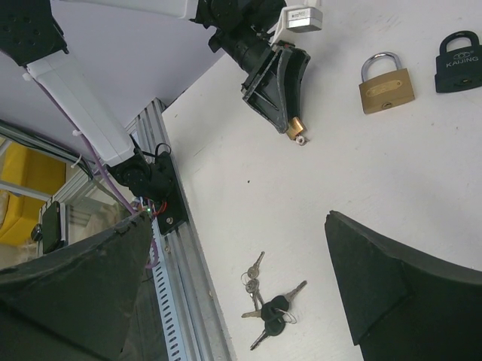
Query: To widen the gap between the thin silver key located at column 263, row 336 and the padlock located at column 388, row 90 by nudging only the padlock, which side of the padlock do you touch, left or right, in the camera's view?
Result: left
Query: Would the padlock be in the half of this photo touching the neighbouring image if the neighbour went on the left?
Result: no
